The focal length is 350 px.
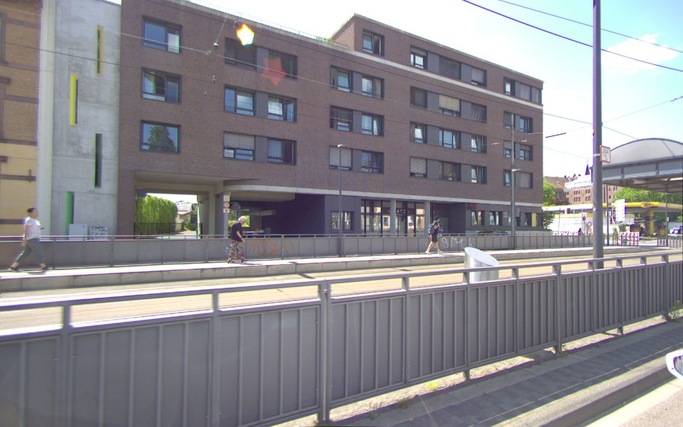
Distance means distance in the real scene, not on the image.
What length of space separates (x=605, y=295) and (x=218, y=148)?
2140 cm

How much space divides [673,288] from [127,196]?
73.2ft

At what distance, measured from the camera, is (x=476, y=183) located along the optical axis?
111 feet

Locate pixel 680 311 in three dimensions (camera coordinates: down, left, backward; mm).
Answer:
(1464, -5355, -5571)

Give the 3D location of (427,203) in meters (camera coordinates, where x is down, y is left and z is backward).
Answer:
(-1.06, -7.40, -31.10)

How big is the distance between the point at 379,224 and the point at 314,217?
6.55 meters

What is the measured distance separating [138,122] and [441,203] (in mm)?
26016

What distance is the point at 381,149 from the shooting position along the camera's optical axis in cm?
2841

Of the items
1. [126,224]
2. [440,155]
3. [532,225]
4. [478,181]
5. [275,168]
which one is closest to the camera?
[126,224]

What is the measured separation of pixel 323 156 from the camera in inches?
1012

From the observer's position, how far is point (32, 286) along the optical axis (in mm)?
8427

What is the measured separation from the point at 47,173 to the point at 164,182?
8.18m

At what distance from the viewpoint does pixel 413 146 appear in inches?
1182

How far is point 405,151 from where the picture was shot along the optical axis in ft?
97.2

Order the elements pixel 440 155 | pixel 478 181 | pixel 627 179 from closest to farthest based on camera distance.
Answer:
pixel 627 179 → pixel 440 155 → pixel 478 181

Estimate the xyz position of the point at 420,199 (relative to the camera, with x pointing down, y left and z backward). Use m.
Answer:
(-1.54, -7.24, -33.05)

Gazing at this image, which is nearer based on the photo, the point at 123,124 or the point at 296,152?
the point at 123,124

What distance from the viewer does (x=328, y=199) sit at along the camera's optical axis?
2601 cm

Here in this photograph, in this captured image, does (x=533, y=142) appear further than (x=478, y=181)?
Yes

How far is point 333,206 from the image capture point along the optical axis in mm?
26176

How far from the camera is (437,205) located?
3427 cm

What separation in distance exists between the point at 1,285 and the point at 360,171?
21858 millimetres

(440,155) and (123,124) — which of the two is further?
(440,155)
